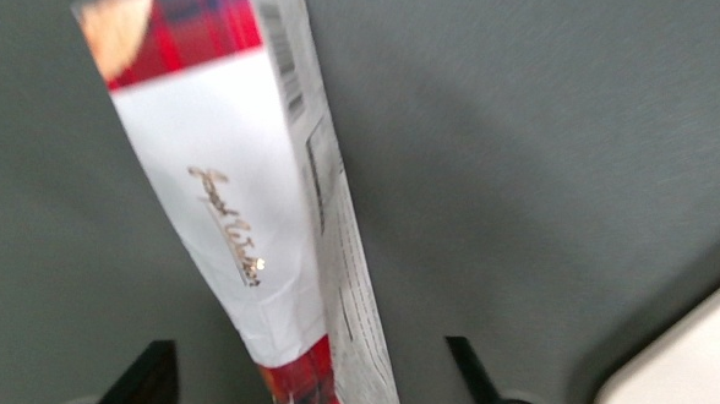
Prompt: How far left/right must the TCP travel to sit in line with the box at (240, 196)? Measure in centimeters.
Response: 1.1 cm to the left

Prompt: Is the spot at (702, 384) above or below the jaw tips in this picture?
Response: below

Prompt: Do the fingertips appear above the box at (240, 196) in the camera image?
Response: no

